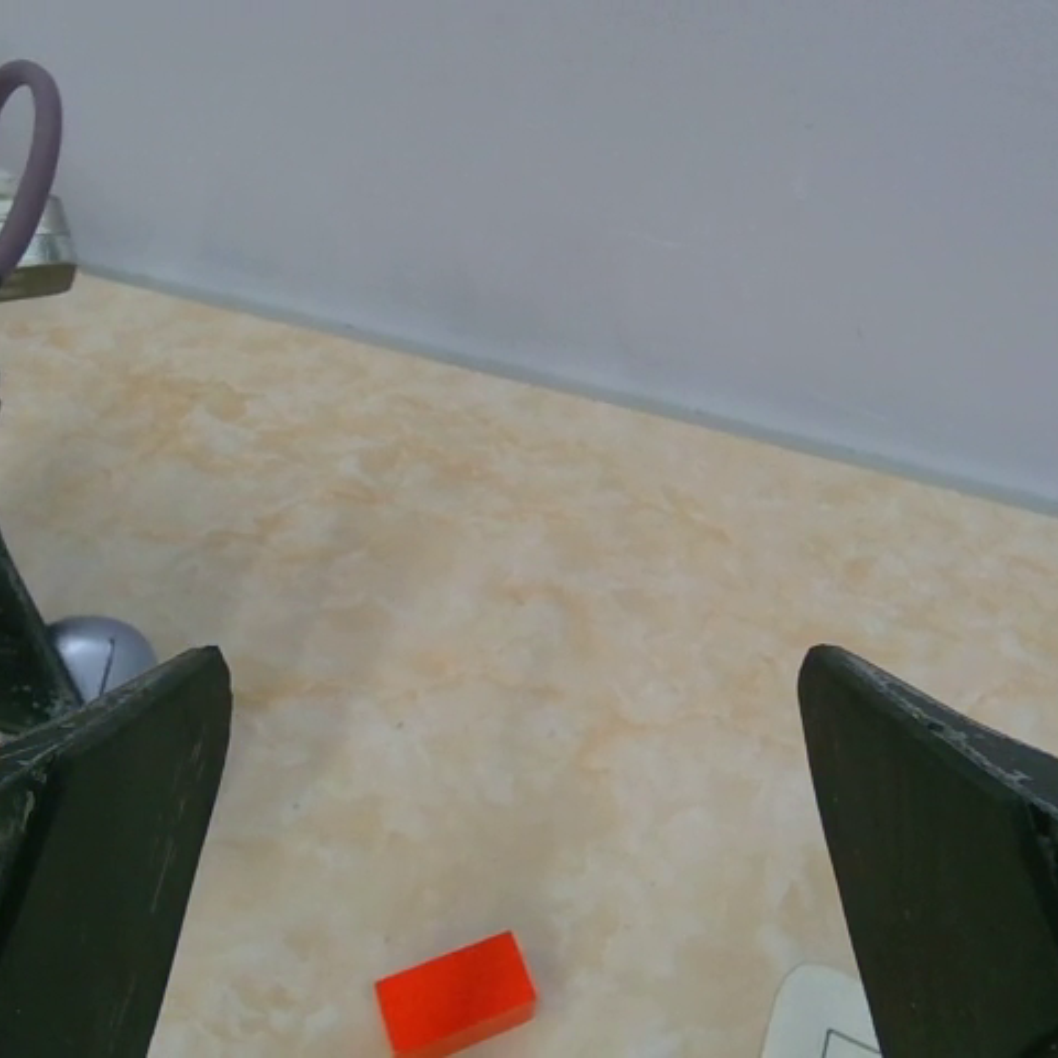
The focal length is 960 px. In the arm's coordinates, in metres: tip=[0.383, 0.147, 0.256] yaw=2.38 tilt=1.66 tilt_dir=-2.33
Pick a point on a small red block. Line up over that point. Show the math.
Small red block: pixel (452, 1001)
Spot straight below the gripper: below the image
Error right in the image ≈ -0.006 m
Error up in the image ≈ 0.024 m
Image right, in the arm's axes = (cos(yaw), sin(yaw)) = (cos(2.38), sin(2.38)) = (-0.724, 0.690)
Image up, in the arm's axes = (-sin(yaw), cos(yaw)) = (-0.690, -0.724)
Move = error right · image right + error up · image up = -0.006 · (-0.724, 0.690) + 0.024 · (-0.690, -0.724) = (-0.012, -0.022) m
Target = tip + move = (0.383, 0.147) + (-0.012, -0.022) = (0.371, 0.125) m
Length of the move = √((-0.012)² + (-0.022)²) = 0.025 m
Lined up before the move (within 0.02 m)? 0.025 ≥ 0.02, so no
